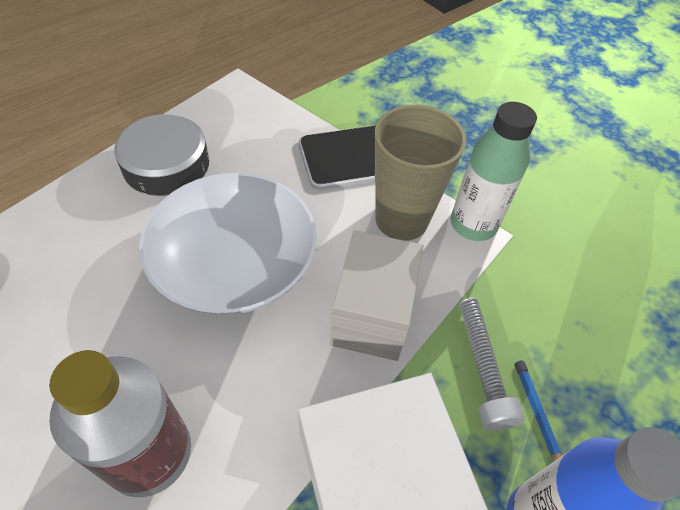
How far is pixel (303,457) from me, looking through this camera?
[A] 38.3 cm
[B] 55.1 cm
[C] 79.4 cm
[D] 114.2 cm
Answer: [A]
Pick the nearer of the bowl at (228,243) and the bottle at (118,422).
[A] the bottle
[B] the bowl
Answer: [A]
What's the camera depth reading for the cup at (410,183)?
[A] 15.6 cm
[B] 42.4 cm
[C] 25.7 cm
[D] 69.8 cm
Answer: [B]
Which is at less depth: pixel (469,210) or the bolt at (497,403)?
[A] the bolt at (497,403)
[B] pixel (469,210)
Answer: [A]
